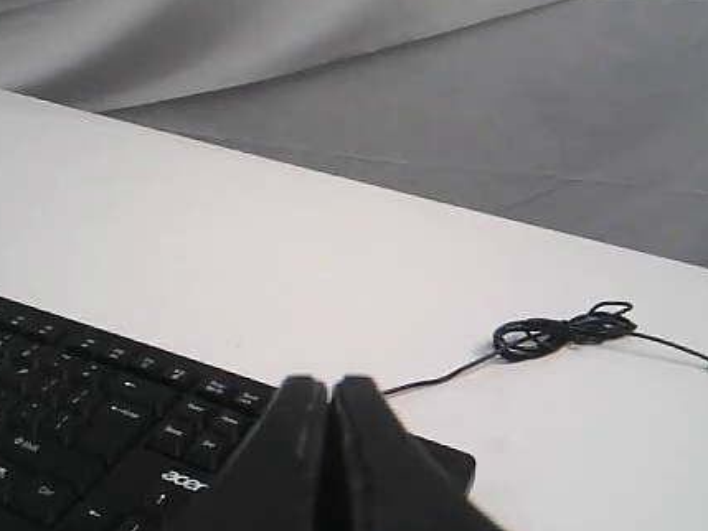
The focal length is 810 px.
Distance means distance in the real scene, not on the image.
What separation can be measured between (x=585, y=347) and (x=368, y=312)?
14.0 centimetres

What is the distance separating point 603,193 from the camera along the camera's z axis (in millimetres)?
1086

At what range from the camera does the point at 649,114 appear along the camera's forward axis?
40.26 inches

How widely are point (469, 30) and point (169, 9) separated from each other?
443mm

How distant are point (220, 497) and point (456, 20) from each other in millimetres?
1037

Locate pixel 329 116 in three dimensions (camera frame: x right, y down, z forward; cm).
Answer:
(-3.6, -21.8, 118.1)

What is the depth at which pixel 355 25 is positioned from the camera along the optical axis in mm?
1095

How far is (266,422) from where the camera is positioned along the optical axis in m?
0.097

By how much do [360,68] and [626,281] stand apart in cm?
61.5

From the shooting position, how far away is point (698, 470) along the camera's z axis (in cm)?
43.9

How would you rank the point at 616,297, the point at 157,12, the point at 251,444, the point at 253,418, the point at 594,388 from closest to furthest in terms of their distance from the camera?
the point at 251,444, the point at 253,418, the point at 594,388, the point at 616,297, the point at 157,12

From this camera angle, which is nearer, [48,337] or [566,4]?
[48,337]

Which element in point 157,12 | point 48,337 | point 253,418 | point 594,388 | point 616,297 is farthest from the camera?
point 157,12

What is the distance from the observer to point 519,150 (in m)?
1.102

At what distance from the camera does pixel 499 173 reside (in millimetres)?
1127

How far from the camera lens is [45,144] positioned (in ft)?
2.481

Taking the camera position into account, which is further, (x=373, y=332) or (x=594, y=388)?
(x=373, y=332)

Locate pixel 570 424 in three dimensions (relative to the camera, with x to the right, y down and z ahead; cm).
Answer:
(12.0, 8.9, 46.2)

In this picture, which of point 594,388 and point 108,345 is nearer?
point 108,345

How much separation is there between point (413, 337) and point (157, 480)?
8.28 inches

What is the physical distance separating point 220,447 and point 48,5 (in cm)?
107.6

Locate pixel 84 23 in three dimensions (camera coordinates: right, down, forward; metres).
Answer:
(-0.416, -0.374, 1.241)

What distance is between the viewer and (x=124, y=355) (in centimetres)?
43.8
